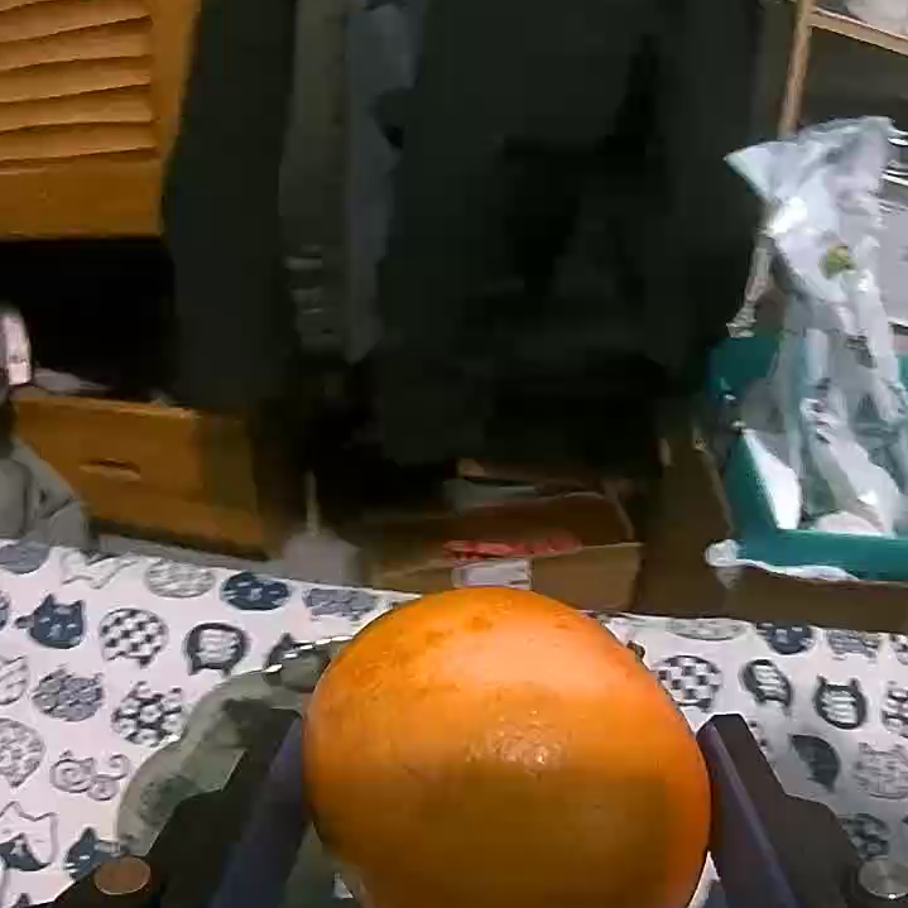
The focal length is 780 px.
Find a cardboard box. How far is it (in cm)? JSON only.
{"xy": [409, 556], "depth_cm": 83.5}
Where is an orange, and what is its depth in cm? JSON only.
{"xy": [507, 784], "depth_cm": 8.8}
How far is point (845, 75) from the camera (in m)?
0.83
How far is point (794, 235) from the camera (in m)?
0.50
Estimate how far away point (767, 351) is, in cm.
71.6
